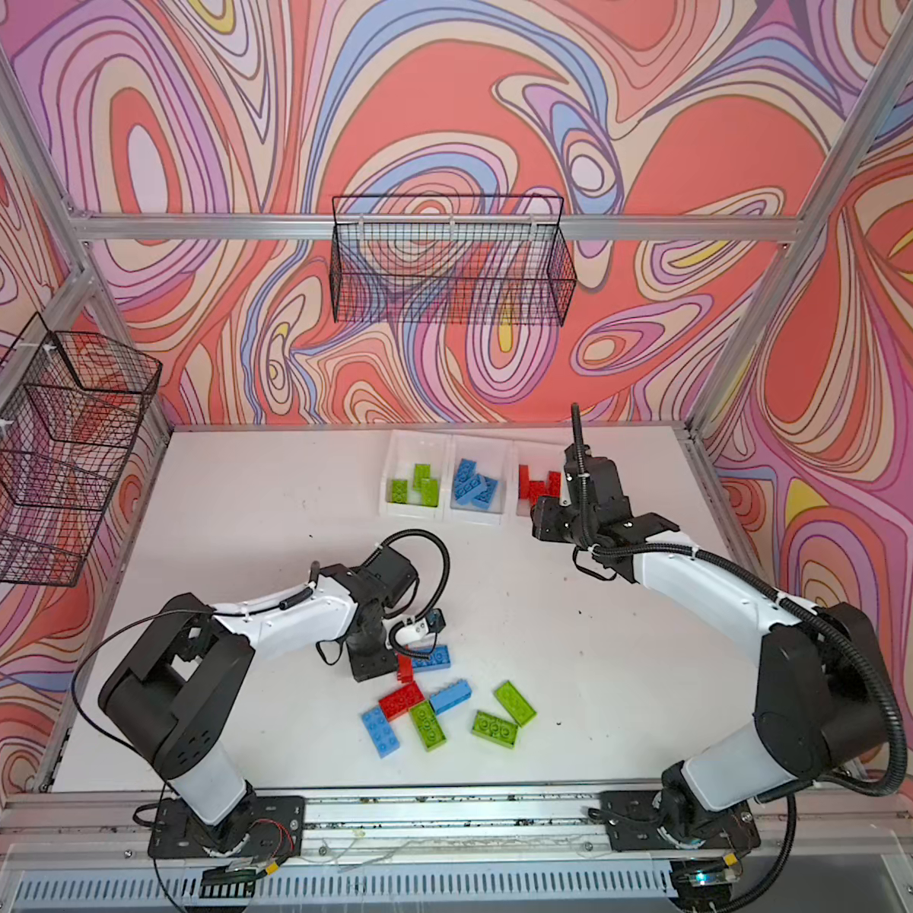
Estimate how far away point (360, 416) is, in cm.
127.2
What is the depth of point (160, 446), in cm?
126.7
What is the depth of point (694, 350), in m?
1.153
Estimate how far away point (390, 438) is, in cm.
112.5
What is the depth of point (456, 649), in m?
0.917
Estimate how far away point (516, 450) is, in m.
1.100
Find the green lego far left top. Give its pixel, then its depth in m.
(424, 483), 1.118 m
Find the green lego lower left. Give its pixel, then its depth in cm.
(429, 489), 111.2 cm
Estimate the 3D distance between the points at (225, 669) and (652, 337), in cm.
103.1
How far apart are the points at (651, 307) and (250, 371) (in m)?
0.812
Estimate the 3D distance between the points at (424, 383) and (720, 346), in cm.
61.3
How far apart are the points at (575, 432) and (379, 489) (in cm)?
44.1
